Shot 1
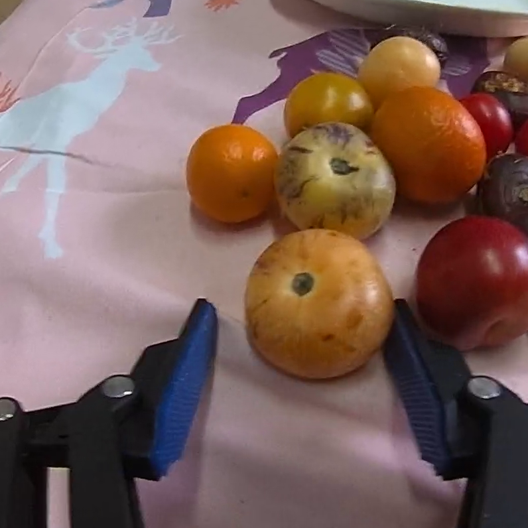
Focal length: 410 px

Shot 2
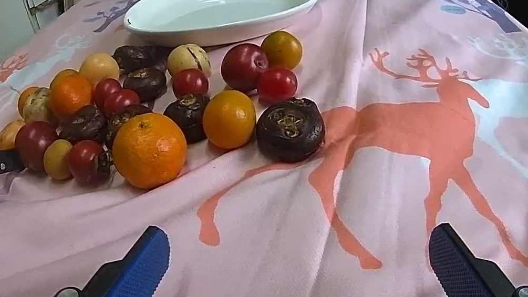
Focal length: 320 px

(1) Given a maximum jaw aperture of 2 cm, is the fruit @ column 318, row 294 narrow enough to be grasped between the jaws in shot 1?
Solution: no
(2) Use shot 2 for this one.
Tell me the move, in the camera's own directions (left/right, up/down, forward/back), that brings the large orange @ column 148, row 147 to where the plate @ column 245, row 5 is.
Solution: right 0.6 cm, up 19.1 cm, forward 25.7 cm
